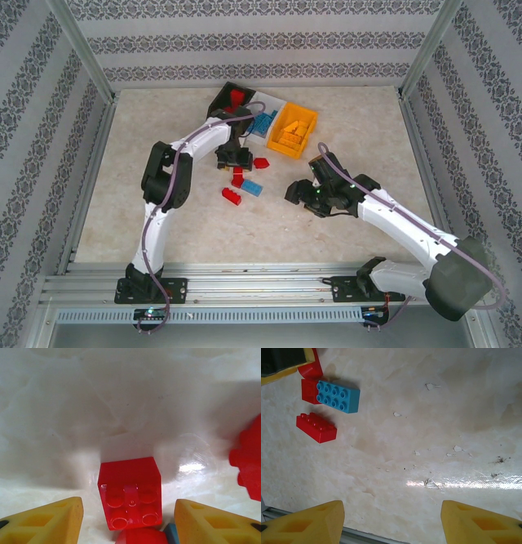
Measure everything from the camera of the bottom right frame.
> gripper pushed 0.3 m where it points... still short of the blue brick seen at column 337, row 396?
no
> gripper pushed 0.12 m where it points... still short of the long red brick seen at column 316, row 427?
yes
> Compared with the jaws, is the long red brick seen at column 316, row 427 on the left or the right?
left
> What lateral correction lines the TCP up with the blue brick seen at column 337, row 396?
left 7.3 cm
